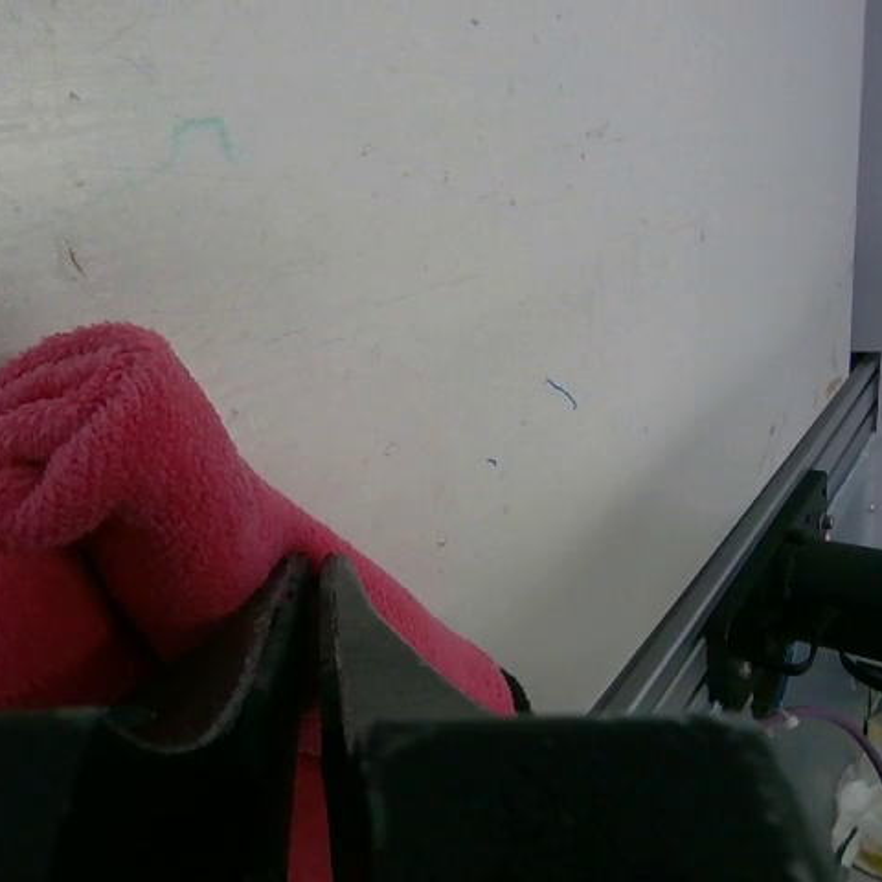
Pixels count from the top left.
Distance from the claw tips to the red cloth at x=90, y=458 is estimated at 6.5 centimeters.
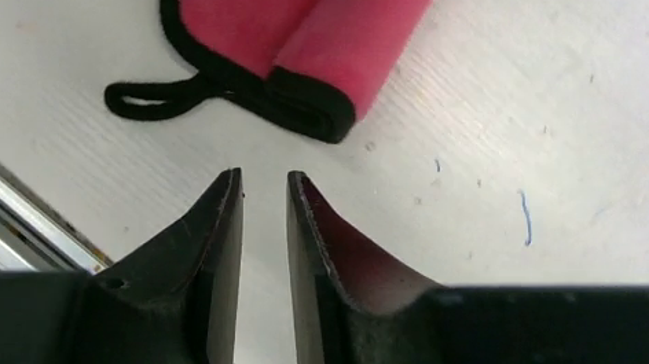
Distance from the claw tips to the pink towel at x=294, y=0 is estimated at 10.0 centimeters.
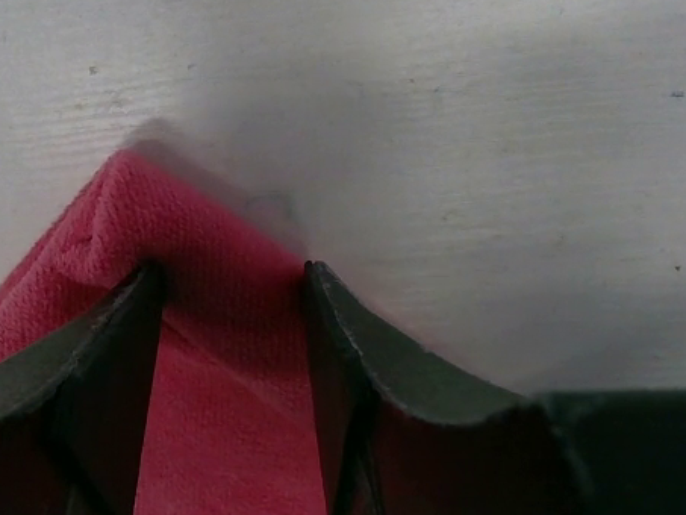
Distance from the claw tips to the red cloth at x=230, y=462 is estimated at 6.9 centimeters.
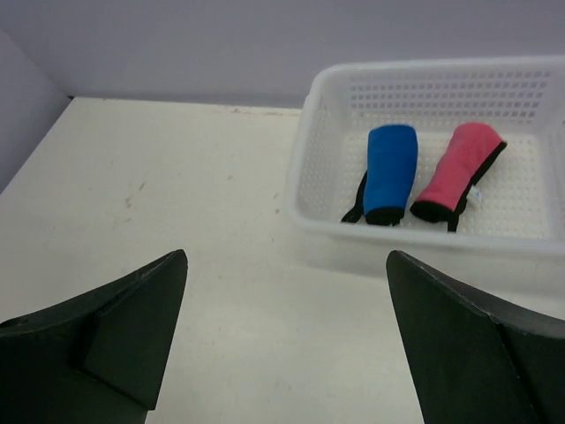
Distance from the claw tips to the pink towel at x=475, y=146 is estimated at 39.1 centimeters.
